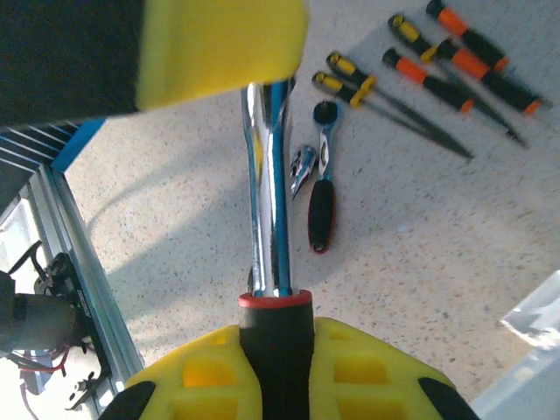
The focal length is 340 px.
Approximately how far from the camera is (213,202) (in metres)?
0.378

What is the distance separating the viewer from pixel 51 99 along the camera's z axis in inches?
2.15

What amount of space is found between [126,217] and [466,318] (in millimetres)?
395

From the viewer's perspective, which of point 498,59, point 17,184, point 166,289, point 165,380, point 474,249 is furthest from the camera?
point 17,184

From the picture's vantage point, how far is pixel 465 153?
0.267 m

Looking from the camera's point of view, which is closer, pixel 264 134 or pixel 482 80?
pixel 264 134

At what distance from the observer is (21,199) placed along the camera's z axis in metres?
0.593

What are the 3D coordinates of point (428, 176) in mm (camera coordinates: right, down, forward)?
(119, -30, 276)

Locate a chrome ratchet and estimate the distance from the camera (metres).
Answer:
[269, 175], 0.081 metres

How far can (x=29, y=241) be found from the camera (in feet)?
1.780

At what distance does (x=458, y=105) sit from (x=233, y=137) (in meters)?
0.232

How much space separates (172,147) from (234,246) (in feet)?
0.582

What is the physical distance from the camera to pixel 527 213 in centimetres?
23.6

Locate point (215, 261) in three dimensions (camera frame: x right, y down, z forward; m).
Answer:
(-0.067, 0.049, 0.352)

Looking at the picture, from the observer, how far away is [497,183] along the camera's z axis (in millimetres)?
251

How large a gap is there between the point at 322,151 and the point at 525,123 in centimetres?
16.0

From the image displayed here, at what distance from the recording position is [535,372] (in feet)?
0.679

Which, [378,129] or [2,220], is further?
[2,220]
